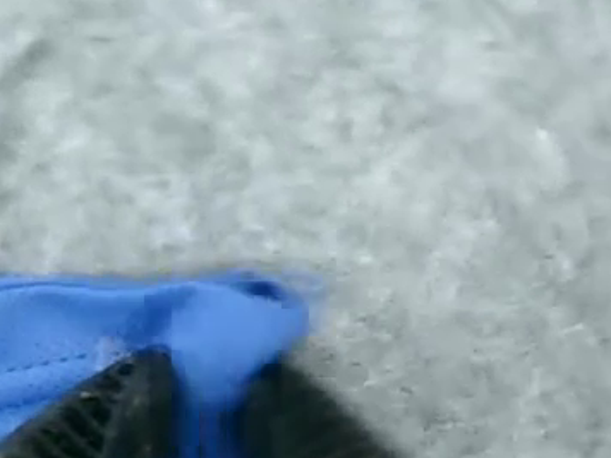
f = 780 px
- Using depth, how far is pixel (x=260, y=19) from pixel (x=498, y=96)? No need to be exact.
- Roughly 4 cm.
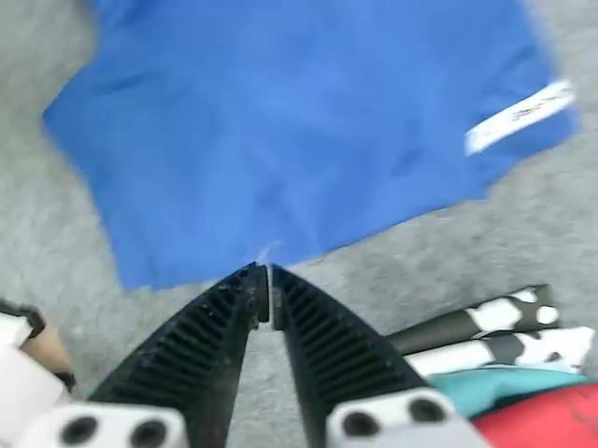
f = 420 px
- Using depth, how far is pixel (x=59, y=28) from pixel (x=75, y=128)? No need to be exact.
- Roughly 4 cm.
